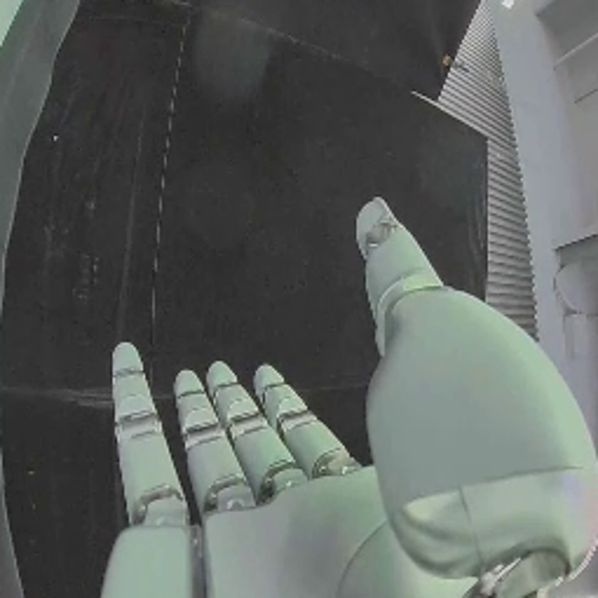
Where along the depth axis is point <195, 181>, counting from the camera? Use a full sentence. The depth of point <195, 181> is 765 millimetres.
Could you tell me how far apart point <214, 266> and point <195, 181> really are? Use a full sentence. As the crow flies, point <214, 266> to point <195, 181> is 176 millimetres.
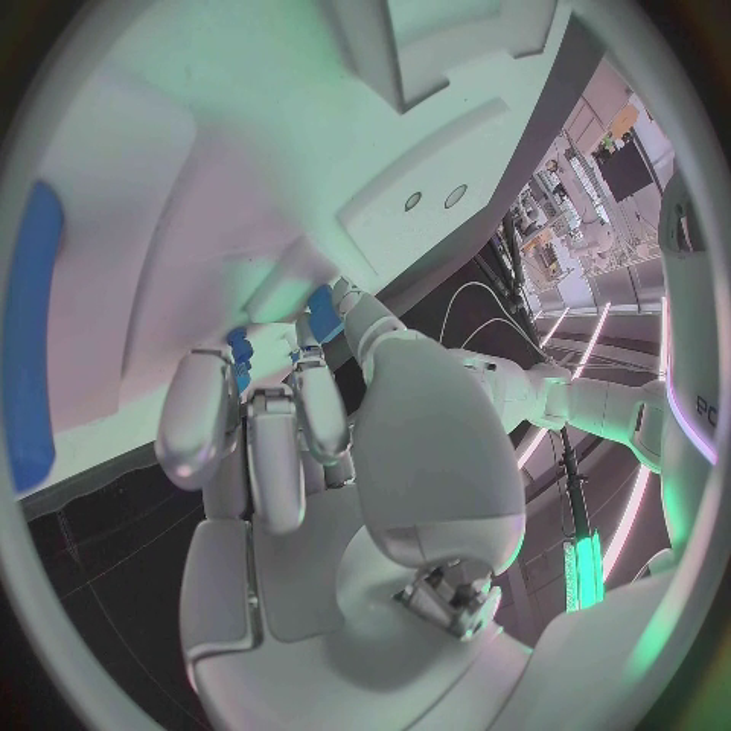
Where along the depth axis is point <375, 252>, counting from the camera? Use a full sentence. The depth of point <375, 252> is 138 millimetres.
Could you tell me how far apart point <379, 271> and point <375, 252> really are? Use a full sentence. As the crow flies, point <379, 271> to point <375, 252> is 40 millimetres.
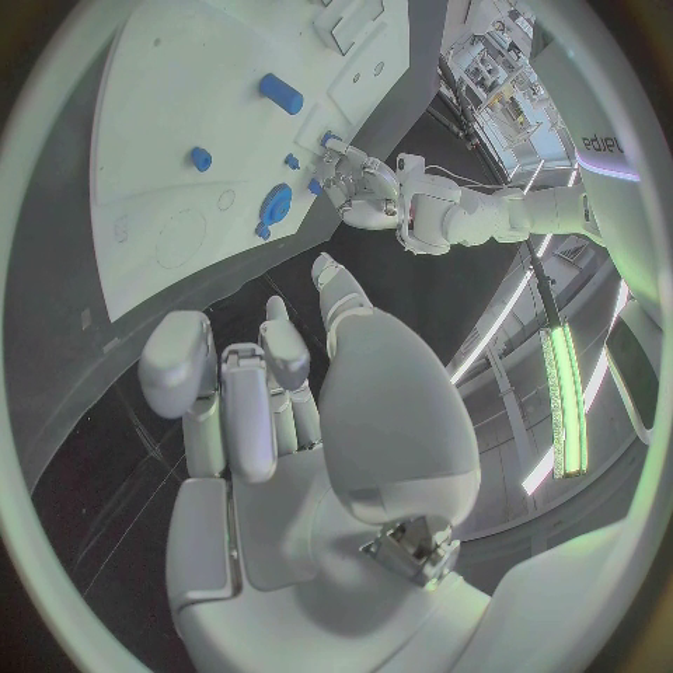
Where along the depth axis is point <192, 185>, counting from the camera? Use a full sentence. The depth of point <192, 185> is 123 millimetres.
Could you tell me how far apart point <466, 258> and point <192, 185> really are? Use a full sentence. As the crow flies, point <466, 258> to point <192, 185> is 1315 millimetres.
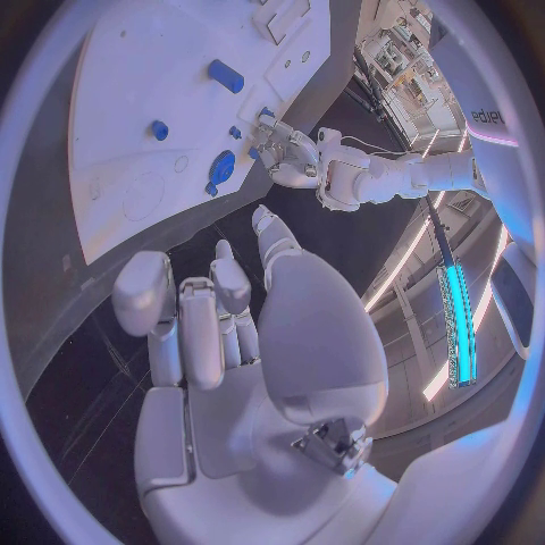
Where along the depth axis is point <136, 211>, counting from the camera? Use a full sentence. The depth of point <136, 211> is 151 millimetres.
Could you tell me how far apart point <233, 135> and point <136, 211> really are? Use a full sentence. As the crow flies, point <233, 135> to point <136, 211> is 174 millimetres.
